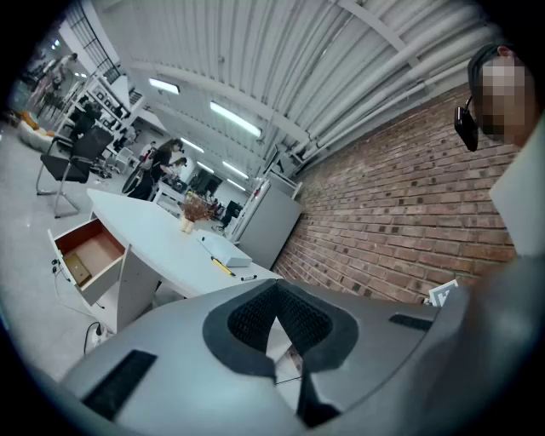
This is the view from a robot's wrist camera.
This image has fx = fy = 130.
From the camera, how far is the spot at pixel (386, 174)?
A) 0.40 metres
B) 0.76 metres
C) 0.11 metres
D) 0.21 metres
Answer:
B)
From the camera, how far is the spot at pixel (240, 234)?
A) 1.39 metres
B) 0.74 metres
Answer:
A)
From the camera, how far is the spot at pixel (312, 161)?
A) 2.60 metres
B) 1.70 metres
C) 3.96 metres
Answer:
A)
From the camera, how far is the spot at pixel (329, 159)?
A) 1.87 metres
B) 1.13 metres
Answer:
A)
